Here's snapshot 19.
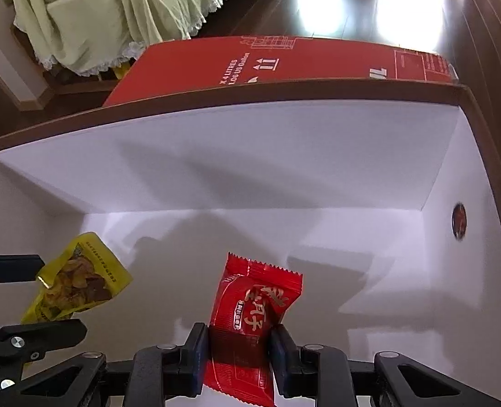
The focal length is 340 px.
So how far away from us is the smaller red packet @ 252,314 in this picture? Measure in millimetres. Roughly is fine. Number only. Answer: 119
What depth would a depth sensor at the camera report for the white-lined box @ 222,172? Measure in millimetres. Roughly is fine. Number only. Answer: 220
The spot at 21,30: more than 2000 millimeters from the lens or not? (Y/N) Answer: N
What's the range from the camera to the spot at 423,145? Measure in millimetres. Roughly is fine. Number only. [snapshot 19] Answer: 173
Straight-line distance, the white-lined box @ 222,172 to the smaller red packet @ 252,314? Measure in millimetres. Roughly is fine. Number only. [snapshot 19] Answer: 119
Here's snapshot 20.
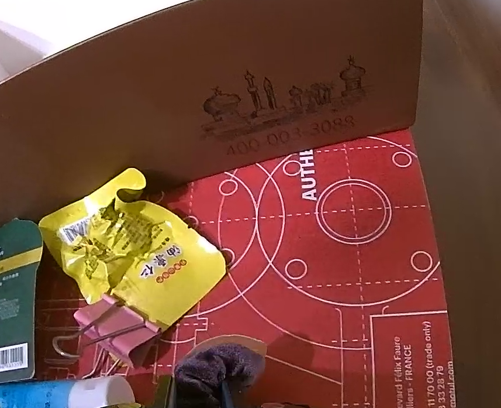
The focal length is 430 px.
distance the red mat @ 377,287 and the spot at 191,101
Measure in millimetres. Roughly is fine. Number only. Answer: 131
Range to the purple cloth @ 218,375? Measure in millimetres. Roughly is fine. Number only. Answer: 127
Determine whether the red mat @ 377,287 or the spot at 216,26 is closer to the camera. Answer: spot at 216,26
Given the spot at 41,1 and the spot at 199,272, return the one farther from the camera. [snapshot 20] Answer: spot at 41,1
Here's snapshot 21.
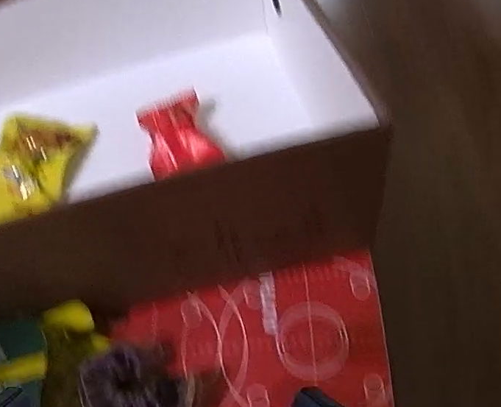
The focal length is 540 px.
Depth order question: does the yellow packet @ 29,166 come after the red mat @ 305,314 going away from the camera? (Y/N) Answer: Y
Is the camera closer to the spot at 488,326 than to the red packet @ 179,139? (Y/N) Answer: N
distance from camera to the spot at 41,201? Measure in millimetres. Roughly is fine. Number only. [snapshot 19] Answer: 271
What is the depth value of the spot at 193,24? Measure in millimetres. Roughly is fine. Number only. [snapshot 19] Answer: 1343
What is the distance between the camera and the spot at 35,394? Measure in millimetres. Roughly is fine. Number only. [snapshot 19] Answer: 57
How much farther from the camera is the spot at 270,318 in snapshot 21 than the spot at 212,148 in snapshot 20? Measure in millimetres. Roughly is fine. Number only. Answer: 75
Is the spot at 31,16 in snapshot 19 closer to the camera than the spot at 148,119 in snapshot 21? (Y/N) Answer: N
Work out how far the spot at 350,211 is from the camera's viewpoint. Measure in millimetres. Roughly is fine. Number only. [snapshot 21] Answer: 307
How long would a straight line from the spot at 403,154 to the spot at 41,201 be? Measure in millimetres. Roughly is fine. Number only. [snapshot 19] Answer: 291
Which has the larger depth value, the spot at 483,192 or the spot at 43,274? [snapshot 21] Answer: spot at 483,192
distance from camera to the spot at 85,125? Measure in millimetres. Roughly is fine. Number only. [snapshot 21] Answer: 426
